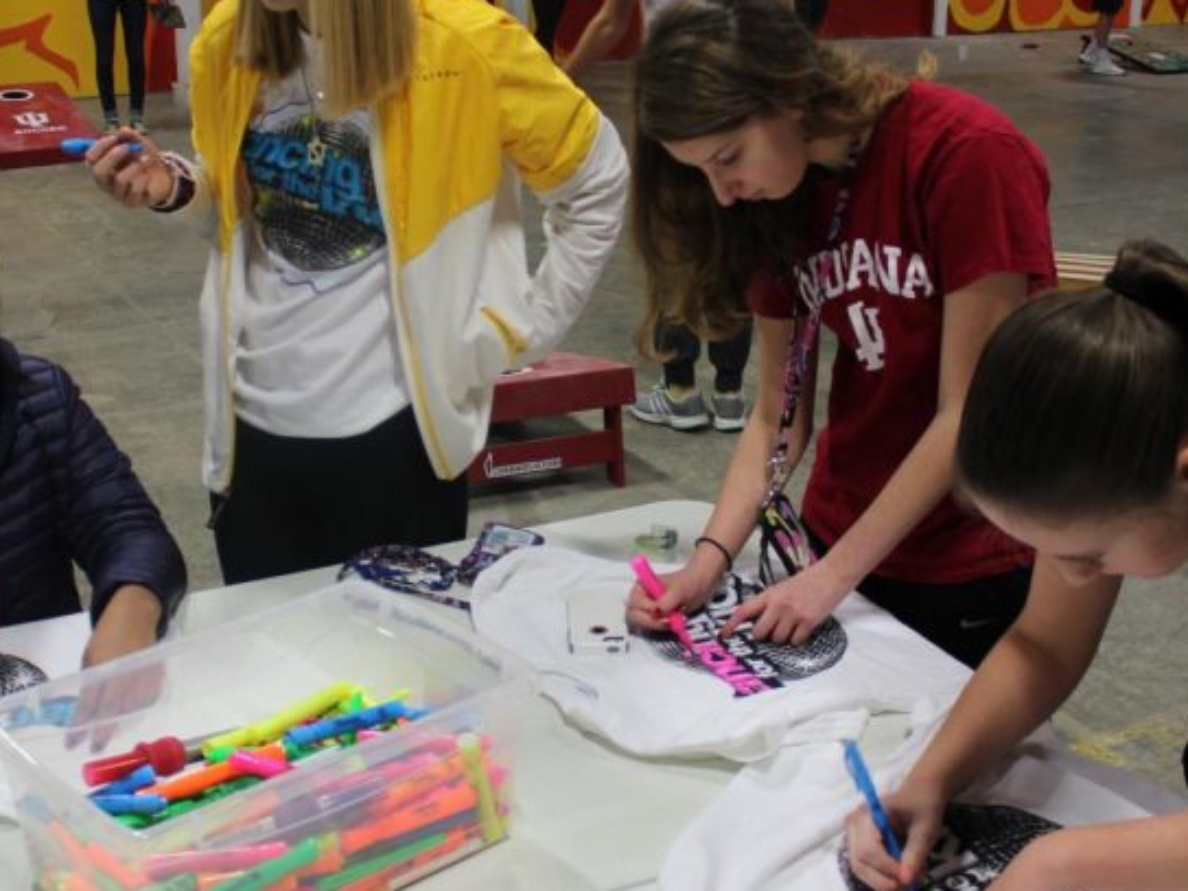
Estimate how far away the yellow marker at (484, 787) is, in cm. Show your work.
Opposite edges: (472, 734), (500, 841)
Physical span parallel to the image plane ≈ 9.9 cm
Span in the image = √((500 - 472)² + (841 - 734)²) = 111 px
Focal length ≈ 1600 px
Distance from the camera = focal length × physical span / span in the image = 1600 × 9.9 / 111 = 142.7 cm
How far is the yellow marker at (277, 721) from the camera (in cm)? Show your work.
Opposite edges: (203, 753), (361, 689)
Physical span parallel to the image plane ≈ 15.4 cm
Span in the image = √((361 - 203)² + (753 - 689)²) = 170 px
Distance from the camera = focal length × physical span / span in the image = 1600 × 15.4 / 170 = 144.9 cm
